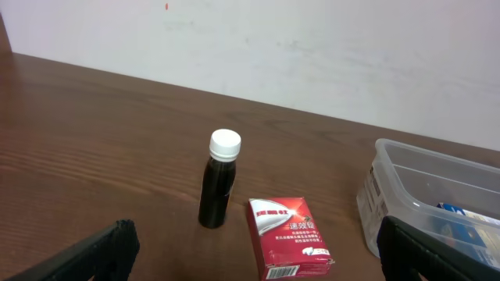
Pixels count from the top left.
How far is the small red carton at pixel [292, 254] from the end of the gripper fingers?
Around 17.1 cm to the small red carton at pixel [292, 254].

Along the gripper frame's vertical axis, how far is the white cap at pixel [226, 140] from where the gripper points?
The up/down offset of the white cap at pixel [226, 140] from the tool axis, in the tool frame, is 3.2 cm down.

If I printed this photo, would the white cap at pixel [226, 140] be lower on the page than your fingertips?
No.

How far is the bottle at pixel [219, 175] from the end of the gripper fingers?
Around 15.8 cm to the bottle at pixel [219, 175].

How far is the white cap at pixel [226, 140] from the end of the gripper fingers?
Around 14.9 cm to the white cap at pixel [226, 140].

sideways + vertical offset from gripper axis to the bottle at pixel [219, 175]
The in-plane displacement from the gripper axis to the bottle at pixel [219, 175] amounts to 3.1 cm left and 6.8 cm down.

